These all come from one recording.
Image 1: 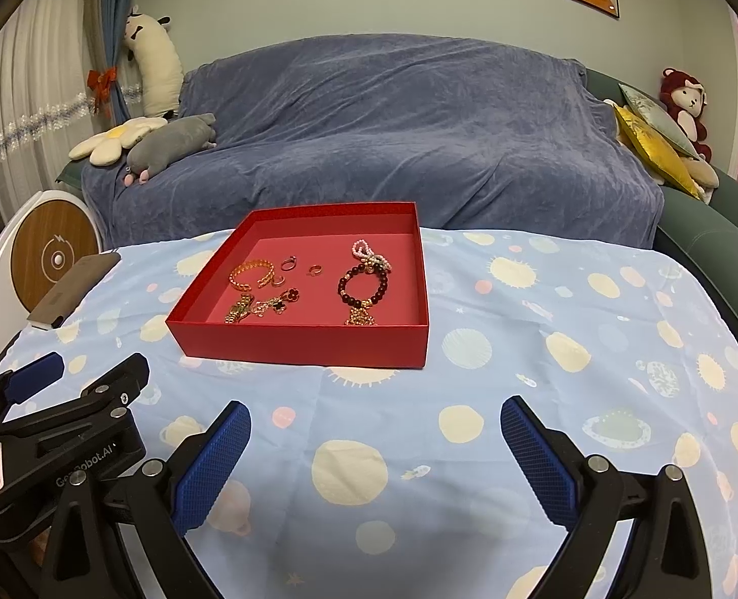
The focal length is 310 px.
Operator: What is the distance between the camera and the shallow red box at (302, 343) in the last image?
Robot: 0.247 m
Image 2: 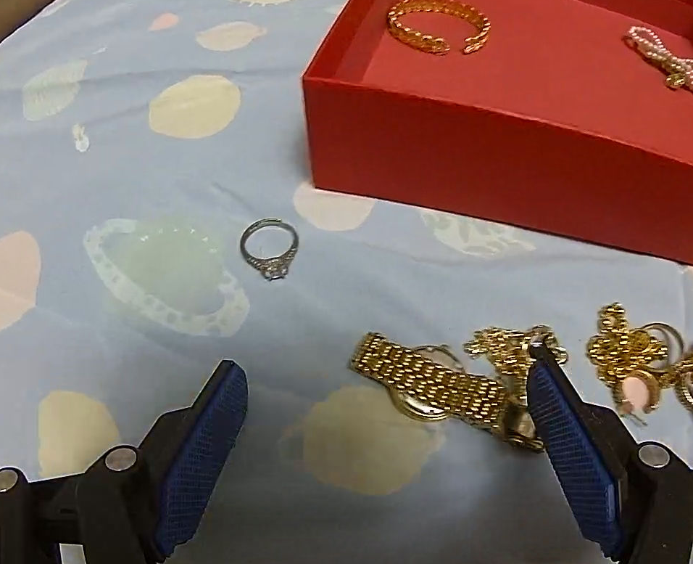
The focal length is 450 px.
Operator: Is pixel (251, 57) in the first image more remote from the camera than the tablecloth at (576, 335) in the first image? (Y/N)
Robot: Y
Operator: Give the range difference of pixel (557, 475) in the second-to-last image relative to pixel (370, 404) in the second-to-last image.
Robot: -0.175 m
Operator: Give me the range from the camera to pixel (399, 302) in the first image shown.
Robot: 0.323 m
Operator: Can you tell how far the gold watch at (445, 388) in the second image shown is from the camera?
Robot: 0.124 m
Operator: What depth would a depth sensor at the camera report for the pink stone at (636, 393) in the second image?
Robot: 0.121 m
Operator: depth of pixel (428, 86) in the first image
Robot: 1.011 m
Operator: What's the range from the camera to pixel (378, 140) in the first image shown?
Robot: 0.919 m
